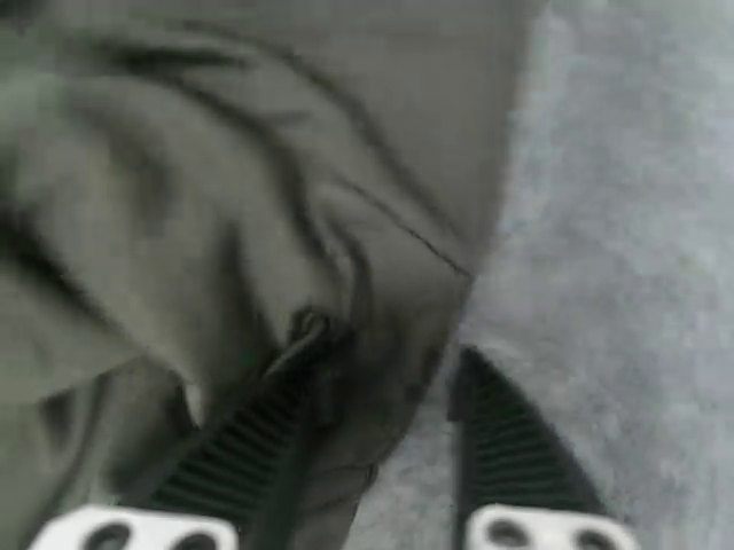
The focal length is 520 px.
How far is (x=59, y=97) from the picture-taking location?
0.373 ft

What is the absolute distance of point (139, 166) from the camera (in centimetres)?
11.6

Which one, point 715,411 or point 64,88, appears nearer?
point 64,88

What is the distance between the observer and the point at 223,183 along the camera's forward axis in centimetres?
11.9

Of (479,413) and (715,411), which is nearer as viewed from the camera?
(479,413)

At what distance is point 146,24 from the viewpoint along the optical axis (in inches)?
4.56

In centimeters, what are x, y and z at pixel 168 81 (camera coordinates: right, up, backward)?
(-4.8, 4.4, -11.9)

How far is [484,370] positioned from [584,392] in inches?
1.35

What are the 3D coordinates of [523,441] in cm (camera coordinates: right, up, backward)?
(2.6, -3.0, -9.4)

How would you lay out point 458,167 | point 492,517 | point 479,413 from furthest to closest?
point 458,167
point 479,413
point 492,517

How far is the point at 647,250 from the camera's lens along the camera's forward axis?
13.2 cm

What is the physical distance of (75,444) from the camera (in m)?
0.120

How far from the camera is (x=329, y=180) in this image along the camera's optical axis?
0.123 metres

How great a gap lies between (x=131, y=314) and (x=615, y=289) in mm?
116

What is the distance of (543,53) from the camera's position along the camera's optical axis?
124 mm

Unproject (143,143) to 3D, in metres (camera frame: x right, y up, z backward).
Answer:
(-0.053, 0.030, -0.116)

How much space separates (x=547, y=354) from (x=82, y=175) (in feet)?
0.382

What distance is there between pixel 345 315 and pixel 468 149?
0.162ft

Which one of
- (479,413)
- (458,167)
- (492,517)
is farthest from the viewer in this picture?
(458,167)

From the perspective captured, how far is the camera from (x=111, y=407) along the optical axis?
11.9 cm

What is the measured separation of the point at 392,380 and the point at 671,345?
0.074 metres

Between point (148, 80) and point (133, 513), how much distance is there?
91 mm

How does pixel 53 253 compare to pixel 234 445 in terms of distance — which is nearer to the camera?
pixel 234 445
